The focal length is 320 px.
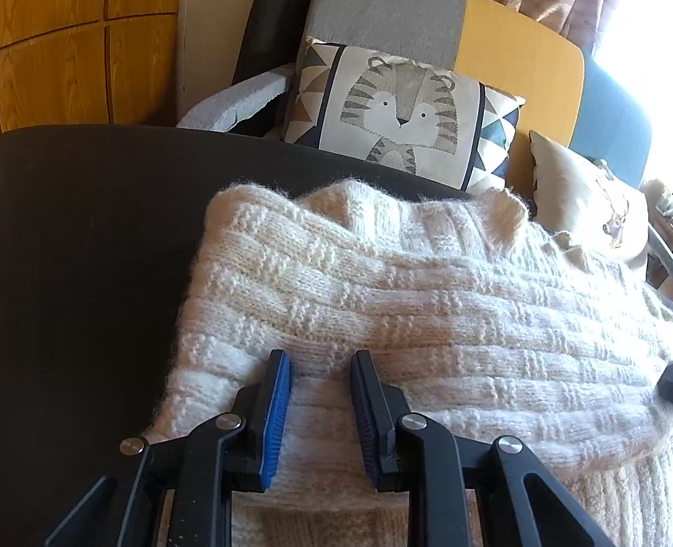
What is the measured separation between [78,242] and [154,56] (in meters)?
1.02

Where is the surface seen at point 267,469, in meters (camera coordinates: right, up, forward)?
(-0.017, -0.049, 0.069)

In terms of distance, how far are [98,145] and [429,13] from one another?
2.488 feet

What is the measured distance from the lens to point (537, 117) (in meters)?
0.64

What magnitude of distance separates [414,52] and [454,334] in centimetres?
75.6

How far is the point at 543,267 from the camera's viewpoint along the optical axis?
0.630 feet

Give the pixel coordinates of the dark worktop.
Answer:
[35,296]

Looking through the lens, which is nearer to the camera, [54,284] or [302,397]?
[302,397]

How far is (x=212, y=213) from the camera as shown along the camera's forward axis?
0.14 meters

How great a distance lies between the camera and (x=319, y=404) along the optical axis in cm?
11.1

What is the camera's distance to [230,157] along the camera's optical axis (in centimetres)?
27.1

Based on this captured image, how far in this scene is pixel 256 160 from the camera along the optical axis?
0.27 metres

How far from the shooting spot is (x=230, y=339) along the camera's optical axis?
0.369 ft

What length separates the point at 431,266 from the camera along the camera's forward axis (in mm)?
155

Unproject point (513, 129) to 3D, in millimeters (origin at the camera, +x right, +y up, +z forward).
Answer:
(416, 334, 612)

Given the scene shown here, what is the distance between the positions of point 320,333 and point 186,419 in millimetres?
60

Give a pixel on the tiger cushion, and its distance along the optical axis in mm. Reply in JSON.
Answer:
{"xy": [401, 113], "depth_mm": 594}

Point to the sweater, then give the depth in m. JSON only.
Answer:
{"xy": [427, 327], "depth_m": 0.127}

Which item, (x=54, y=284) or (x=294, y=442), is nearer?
(x=294, y=442)
